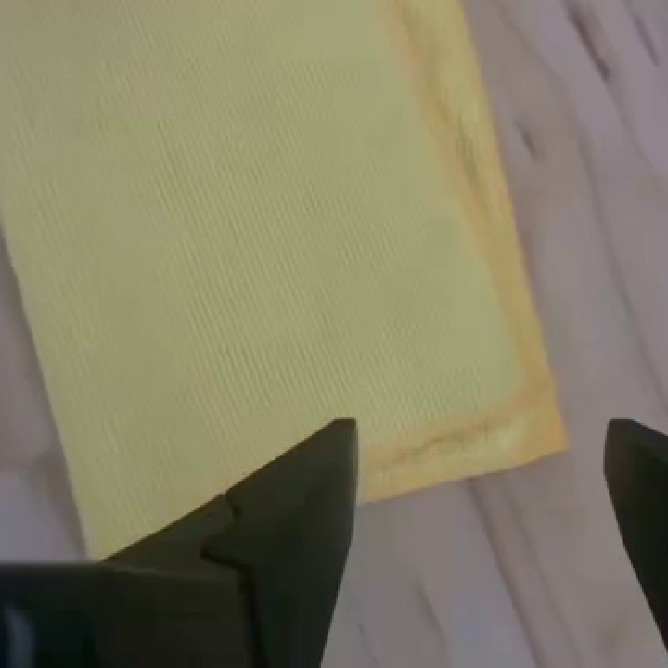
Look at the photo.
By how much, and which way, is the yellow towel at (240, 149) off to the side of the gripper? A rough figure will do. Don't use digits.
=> seventy-one millimetres to the left
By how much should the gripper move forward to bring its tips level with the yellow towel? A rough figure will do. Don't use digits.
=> one hundred ten millimetres
